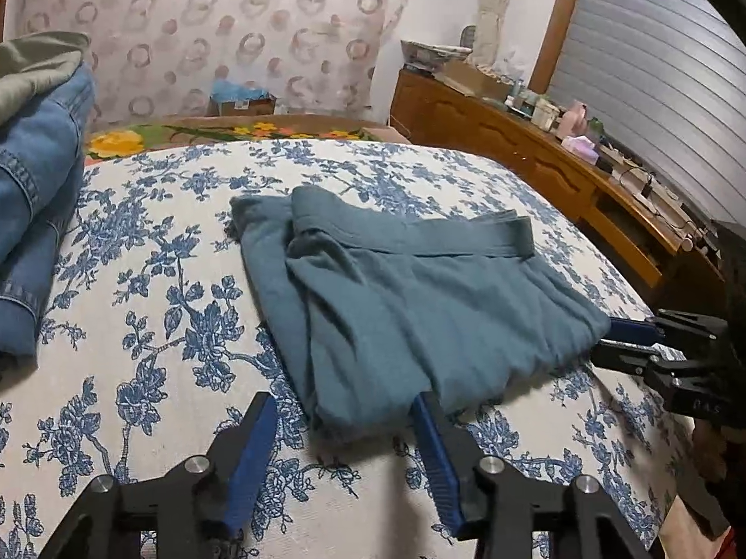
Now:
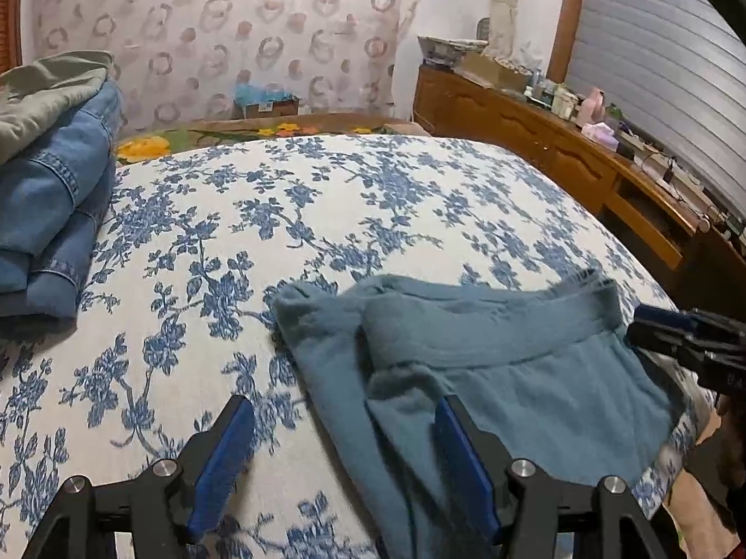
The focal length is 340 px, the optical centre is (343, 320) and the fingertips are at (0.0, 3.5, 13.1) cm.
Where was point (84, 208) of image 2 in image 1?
[45, 216]
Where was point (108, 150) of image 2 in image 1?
[75, 146]
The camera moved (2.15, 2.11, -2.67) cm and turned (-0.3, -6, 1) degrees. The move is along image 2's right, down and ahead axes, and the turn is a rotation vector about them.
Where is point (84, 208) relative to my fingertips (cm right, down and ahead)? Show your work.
Same point in image 1: (45, 216)
Lens distortion: too large to triangulate
Depth: about 18.7 cm
Right of the camera: about -19.3 cm
Down from the camera: about -8.4 cm
Offset = (right, down, depth) - fingertips = (-19.3, -8.4, 18.7) - (0.0, 3.5, 13.1) = (-19.3, -11.9, 5.6) cm
Would closing now pinch that exact spot? no
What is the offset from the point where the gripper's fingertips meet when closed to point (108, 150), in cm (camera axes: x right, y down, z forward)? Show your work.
Same point in image 1: (75, 146)
Lens distortion: too large to triangulate
Depth: about 19.7 cm
Right of the camera: about -18.9 cm
Down from the camera: about -13.7 cm
Offset = (right, down, depth) - fingertips = (-18.9, -13.7, 19.7) - (0.0, 3.5, 13.1) = (-18.9, -17.2, 6.6) cm
Would closing now pinch that exact spot? no
